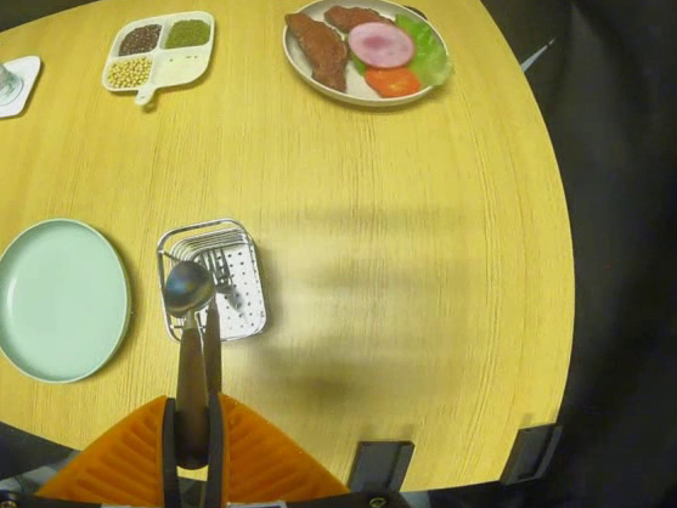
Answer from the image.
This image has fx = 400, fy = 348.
sensor-to-spot at x=114, y=258 distance (mm): 372
more distant of the spot at x=260, y=461 / the spot at x=28, y=355: spot at x=28, y=355
the spot at x=478, y=371 z distance from camera (mm): 358
the spot at x=359, y=400-the spot at x=377, y=170 closer to camera: spot at x=359, y=400
